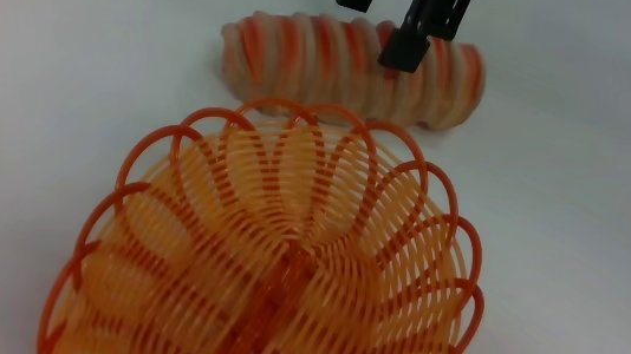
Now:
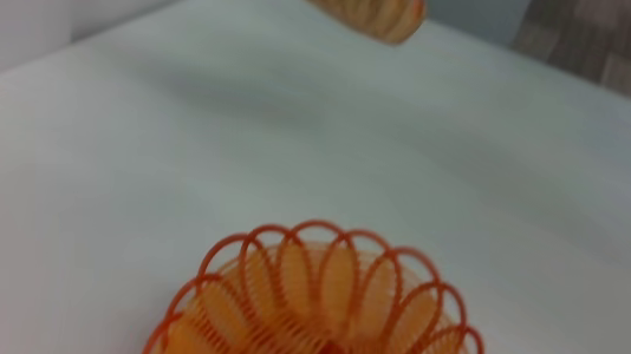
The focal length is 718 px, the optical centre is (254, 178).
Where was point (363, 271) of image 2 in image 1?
[328, 152]
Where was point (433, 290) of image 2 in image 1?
[414, 172]
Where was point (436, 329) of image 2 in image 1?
[420, 219]
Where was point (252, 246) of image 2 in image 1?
[186, 139]
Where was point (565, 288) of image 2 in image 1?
[561, 140]
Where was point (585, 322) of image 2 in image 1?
[585, 180]
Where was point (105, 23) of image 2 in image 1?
out of view
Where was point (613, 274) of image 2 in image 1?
[613, 117]
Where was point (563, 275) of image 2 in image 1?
[557, 124]
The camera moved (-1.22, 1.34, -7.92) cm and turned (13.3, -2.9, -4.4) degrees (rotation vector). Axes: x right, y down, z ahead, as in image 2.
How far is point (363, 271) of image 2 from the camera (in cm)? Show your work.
Same point in image 1: (328, 152)
Lens distortion: small
Corrected for the turn = (328, 152) rotated by (-13.3, 2.9, 4.4) degrees = (362, 328)
Parallax in y = 328 - 271 = 57 px
Pixels from centre = 328 - 178 = 150 px
Depth = (focal length * move down - pixels from centre * move ahead) / parallax = (718 * 1.34 - 150 * (-7.92)) / 57 = (962.12 - (-1188)) / 57 = 2150.12 / 57 = 37.7 cm
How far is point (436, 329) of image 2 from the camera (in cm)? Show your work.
Same point in image 1: (420, 219)
Lens distortion: small
Corrected for the turn = (420, 219) rotated by (-13.3, 2.9, 4.4) degrees = (457, 408)
Parallax in y = 408 - 329 = 79 px
Pixels from centre = 408 - 178 = 230 px
Depth = (focal length * move down - pixels from centre * move ahead) / parallax = (718 * 1.34 - 230 * (-7.92)) / 79 = (962.12 - (-1821.6)) / 79 = 2783.72 / 79 = 35.2 cm
